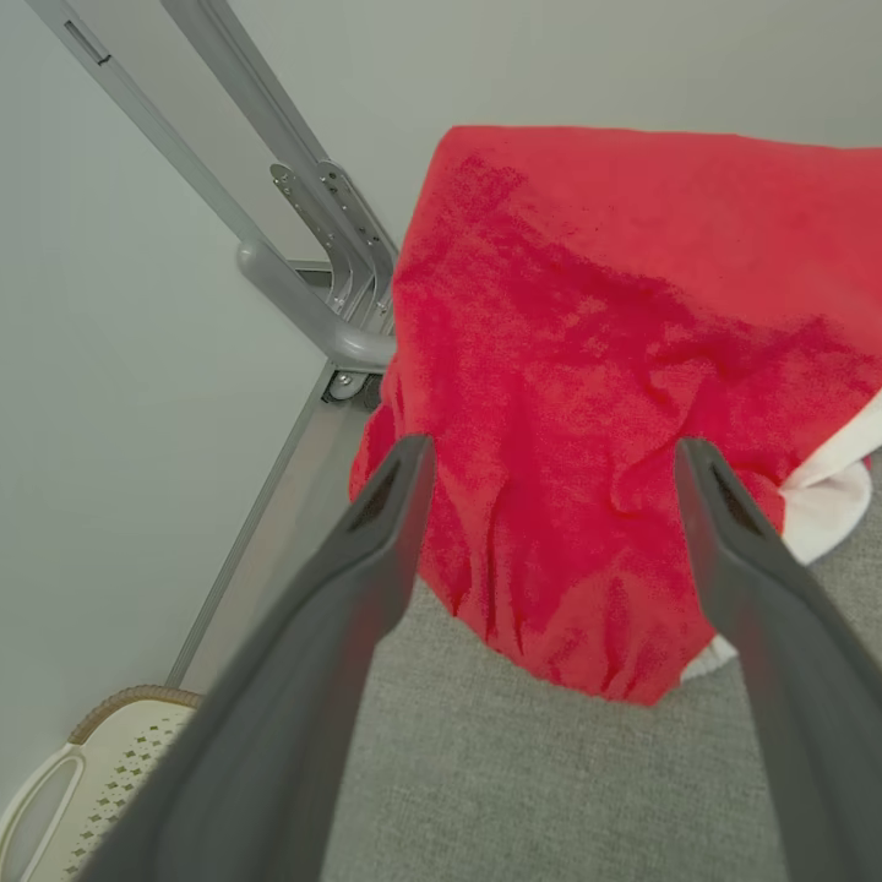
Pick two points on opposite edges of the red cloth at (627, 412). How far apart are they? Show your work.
True size ≈ 16.5 cm
Endpoints: (567, 685), (689, 133)
Size in pixels = √((689 − 567)² + (685 − 133)²) = 565 px
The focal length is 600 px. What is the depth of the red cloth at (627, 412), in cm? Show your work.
Depth = focal length × true size ÷ size in pixels = 600 × 16.5 ÷ 565 = 17.5 cm
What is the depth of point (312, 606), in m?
0.07
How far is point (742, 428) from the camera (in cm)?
17.3
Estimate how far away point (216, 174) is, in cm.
62.6
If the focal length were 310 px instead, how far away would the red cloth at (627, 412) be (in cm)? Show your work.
Depth = focal length × true size ÷ size in pixels = 310 × 16.5 ÷ 565 = 9.1 cm
